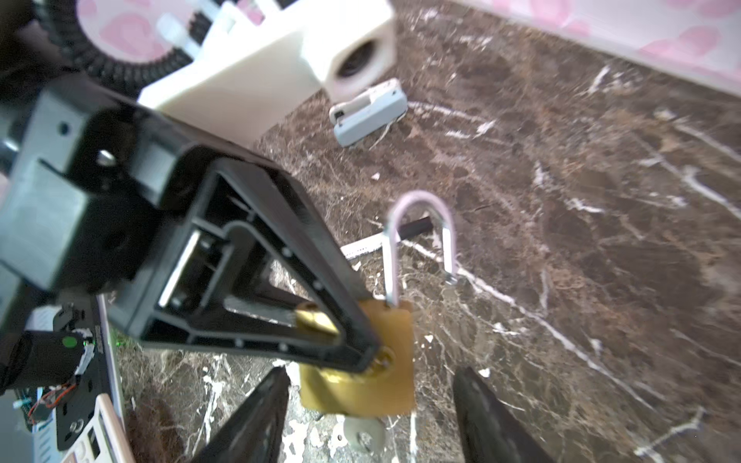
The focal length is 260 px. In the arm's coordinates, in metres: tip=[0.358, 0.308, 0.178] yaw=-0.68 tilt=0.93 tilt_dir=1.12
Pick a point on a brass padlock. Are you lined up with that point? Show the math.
Brass padlock: at (374, 392)
Where the gripper would land if it went straight down: (369, 379)
Offset right in the picture ≈ 0.001 m
Offset up in the picture ≈ -0.004 m
Picture right, in the arm's axes = (cos(yaw), sin(yaw)) = (cos(-0.68), sin(-0.68)) = (0.778, -0.629)
Picture up, in the arm's axes = (-sin(yaw), cos(yaw)) = (0.629, 0.778)
Move = offset right × picture right + offset up × picture up = 0.001 × (0.778, -0.629) + (-0.004) × (0.629, 0.778) = (-0.002, -0.004) m
New position = tip + move = (0.358, 0.308) + (-0.002, -0.004) = (0.356, 0.304) m
Distance to move = √((-0.002)² + (-0.004)²) = 0.004 m
Lined up (within 0.02 m)? 0.004 < 0.02, so yes
